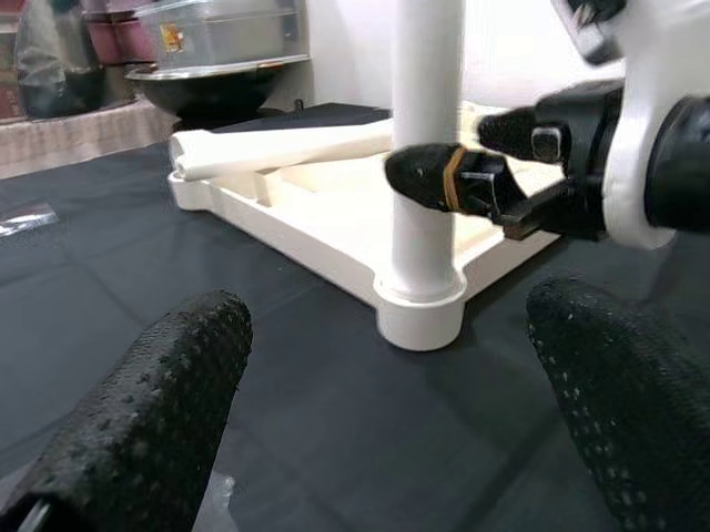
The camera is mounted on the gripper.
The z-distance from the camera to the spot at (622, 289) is 30.4 centimetres.
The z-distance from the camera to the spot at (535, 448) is 20.1 centimetres.
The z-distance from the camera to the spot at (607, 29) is 15.2 centimetres.
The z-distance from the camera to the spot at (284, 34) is 90.4 centimetres.
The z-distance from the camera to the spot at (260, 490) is 19.1 centimetres.
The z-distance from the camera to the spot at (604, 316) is 7.7 centimetres.
